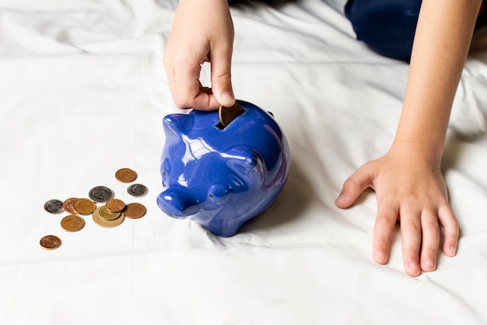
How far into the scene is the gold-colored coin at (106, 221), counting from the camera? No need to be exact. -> 0.77 meters
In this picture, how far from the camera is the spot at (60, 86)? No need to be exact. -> 0.91 meters
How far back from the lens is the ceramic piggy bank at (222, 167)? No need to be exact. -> 0.71 meters
